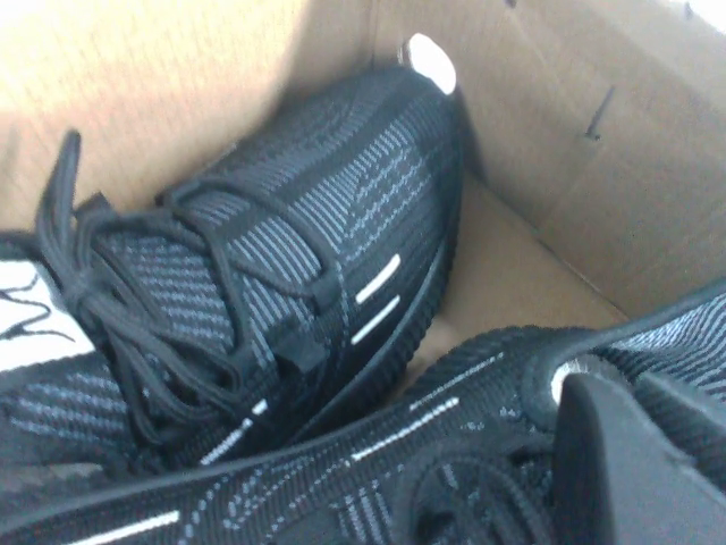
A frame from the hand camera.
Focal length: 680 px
So how far away from us is the point at (581, 293) in this picture? Give it in m.

0.280 metres.

What depth does the camera see the point at (217, 418) at? Give it in m.

0.181 metres.

The point at (65, 474) — depth? Give it in m.

0.161 metres.

